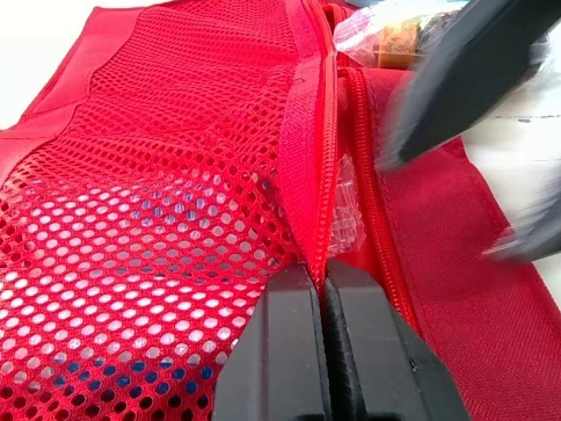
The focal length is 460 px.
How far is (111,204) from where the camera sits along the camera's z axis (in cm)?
12.9

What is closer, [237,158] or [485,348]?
[485,348]

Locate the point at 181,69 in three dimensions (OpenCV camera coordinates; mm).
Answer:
(-44, -62, 202)

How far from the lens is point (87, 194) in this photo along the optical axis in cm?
13.4

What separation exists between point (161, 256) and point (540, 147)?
0.424 ft

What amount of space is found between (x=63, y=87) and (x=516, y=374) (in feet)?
0.706

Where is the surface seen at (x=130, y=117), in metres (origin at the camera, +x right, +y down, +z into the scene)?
(-0.057, -0.035, 0.174)

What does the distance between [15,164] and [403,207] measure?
130 mm

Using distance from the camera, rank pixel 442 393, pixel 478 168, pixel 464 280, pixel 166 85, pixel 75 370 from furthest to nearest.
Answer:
pixel 166 85 > pixel 478 168 > pixel 464 280 > pixel 75 370 > pixel 442 393

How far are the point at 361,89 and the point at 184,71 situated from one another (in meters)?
0.085

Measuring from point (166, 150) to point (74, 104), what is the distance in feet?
0.253

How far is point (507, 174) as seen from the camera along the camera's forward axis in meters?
0.147

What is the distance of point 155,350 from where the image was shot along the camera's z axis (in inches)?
3.72

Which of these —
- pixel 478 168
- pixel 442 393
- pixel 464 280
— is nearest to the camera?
pixel 442 393

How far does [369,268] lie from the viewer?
0.121 meters

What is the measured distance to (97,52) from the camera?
0.233 meters

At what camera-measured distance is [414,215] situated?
0.133 m

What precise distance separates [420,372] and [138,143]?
0.120 meters

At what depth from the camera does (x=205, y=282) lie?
0.108 metres

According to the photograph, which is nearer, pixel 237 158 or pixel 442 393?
pixel 442 393

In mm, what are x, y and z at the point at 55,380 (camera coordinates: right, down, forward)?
(-48, 36, 94)

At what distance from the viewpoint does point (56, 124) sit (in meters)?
0.180

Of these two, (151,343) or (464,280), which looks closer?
(151,343)
